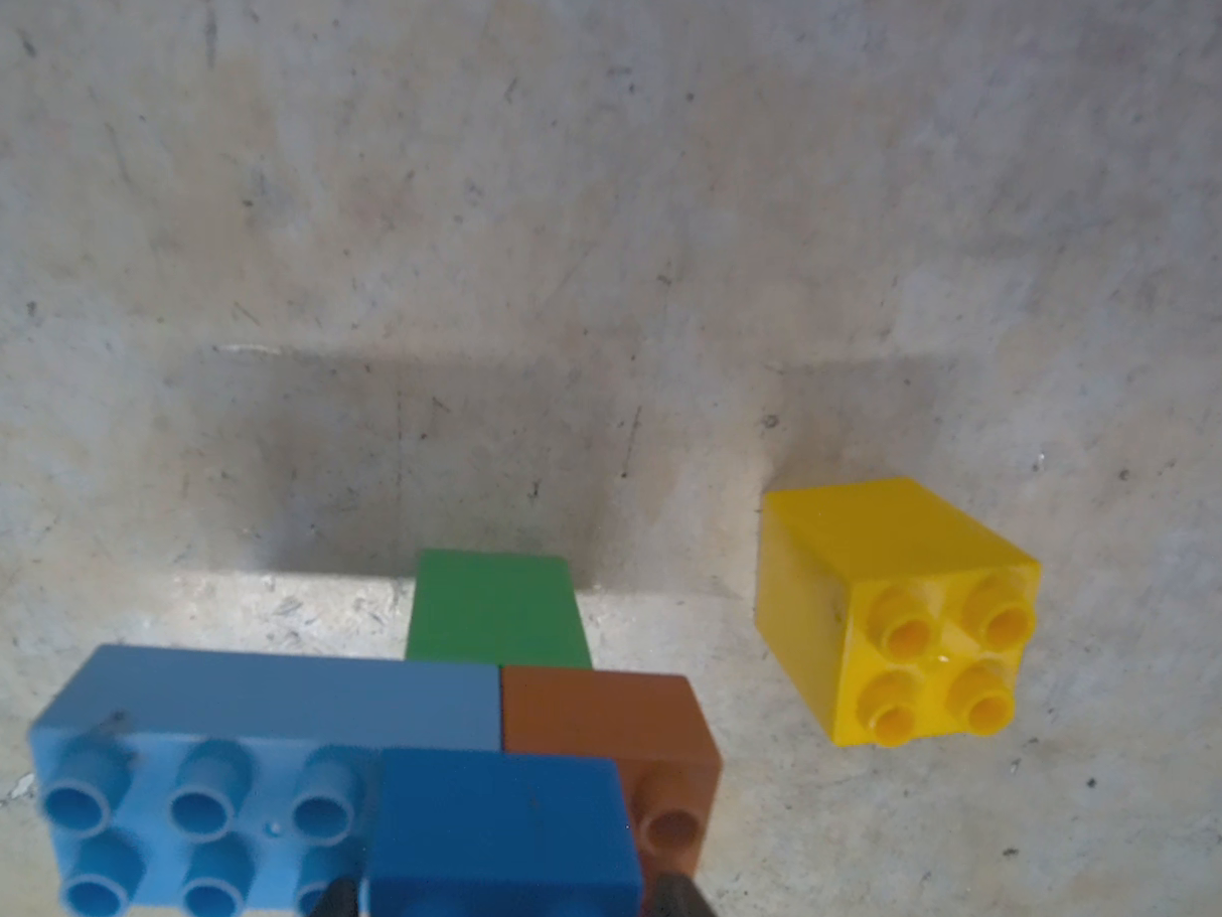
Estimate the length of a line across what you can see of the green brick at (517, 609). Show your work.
Actual size: about 3.2 cm
Opposite edges: (413, 604), (579, 612)
Size in pixels = sqrt((579 - 413)^2 + (612 - 604)^2) = 166 px
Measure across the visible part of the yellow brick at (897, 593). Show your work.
Actual size: about 5.0 cm
Opposite edges: (891, 746), (903, 479)
Size in pixels = sqrt((903 - 891)^2 + (746 - 479)^2) = 267 px
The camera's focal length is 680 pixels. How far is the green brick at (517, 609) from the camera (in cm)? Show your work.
Depth = focal length * actual size / size in pixels = 680 * 3.2 / 166 = 13.1 cm
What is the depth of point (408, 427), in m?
0.137
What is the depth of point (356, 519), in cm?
14.4
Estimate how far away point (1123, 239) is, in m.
0.129
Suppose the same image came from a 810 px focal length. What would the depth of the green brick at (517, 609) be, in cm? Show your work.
Depth = focal length * actual size / size in pixels = 810 * 3.2 / 166 = 15.6 cm
